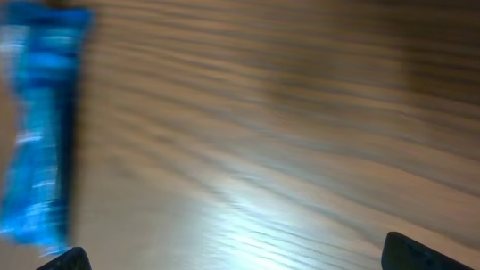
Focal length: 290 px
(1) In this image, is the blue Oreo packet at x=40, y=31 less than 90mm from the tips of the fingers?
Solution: no
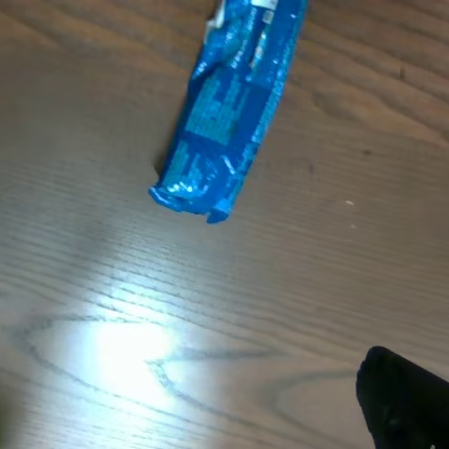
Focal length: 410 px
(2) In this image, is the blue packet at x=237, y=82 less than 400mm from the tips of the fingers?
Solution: yes
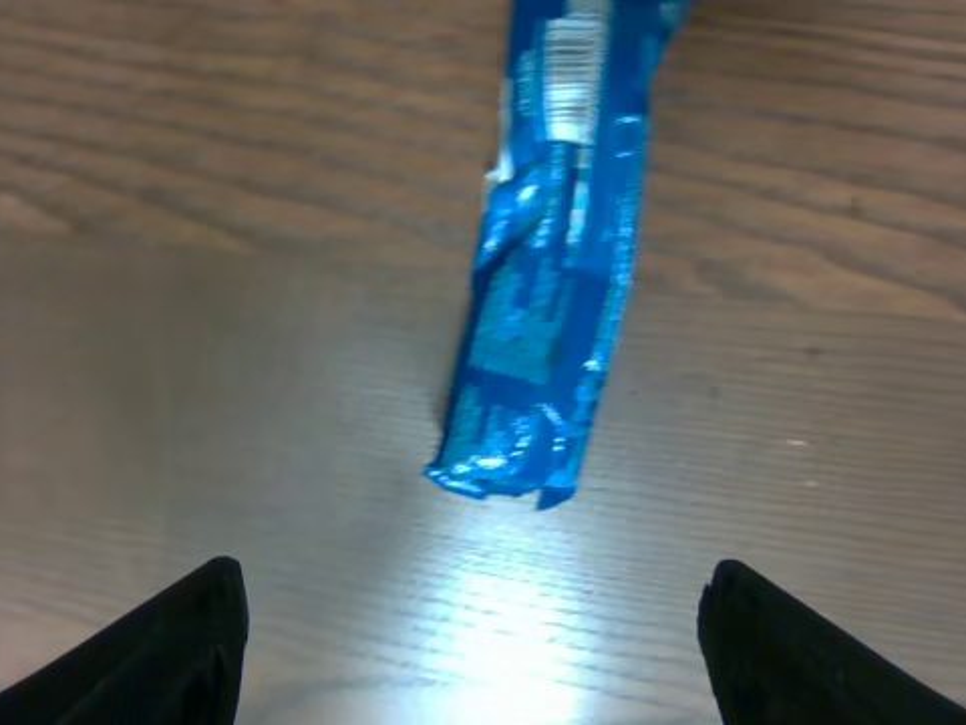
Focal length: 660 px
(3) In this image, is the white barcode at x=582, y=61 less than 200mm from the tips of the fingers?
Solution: yes
